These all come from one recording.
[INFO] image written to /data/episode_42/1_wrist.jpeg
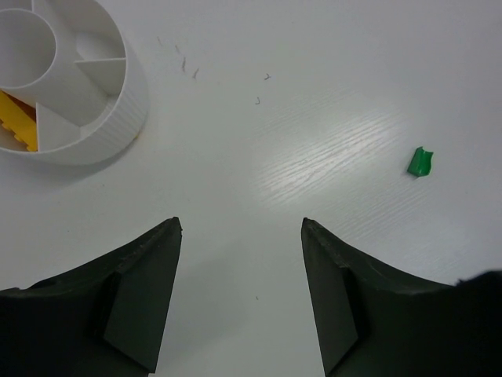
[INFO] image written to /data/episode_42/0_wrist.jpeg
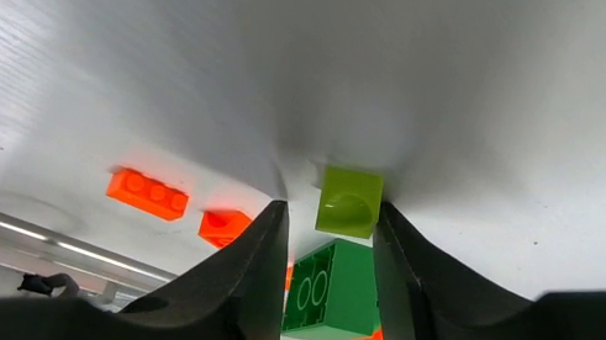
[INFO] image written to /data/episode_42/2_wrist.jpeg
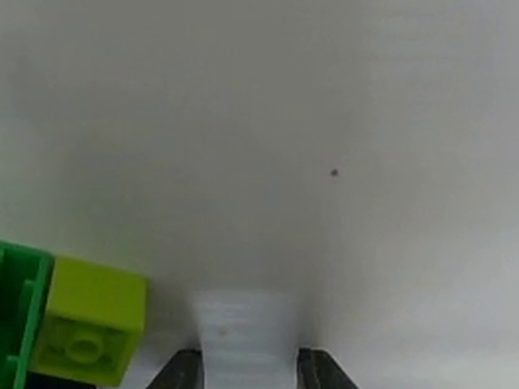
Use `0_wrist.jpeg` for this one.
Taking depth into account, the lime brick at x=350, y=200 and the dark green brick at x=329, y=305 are 0.057 meters apart.
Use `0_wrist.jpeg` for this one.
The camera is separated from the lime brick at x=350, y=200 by 0.129 meters.
